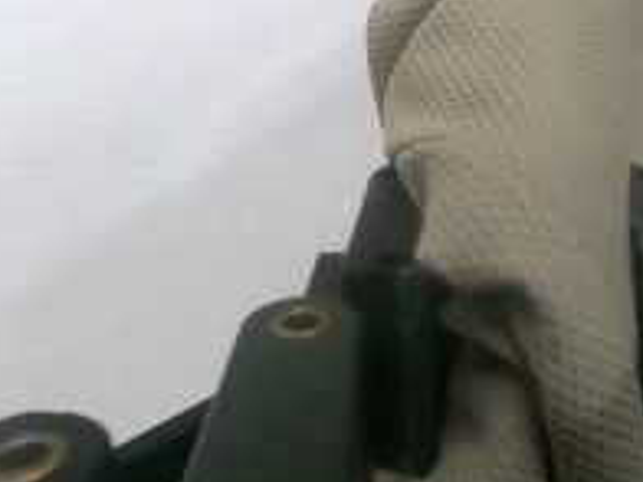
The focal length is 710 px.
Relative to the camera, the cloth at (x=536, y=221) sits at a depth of 7.8 centimetres.
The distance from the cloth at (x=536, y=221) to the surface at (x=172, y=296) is 11.3 centimetres.
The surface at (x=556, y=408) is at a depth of 7.5 centimetres.
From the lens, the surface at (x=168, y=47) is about 21.4 centimetres away.
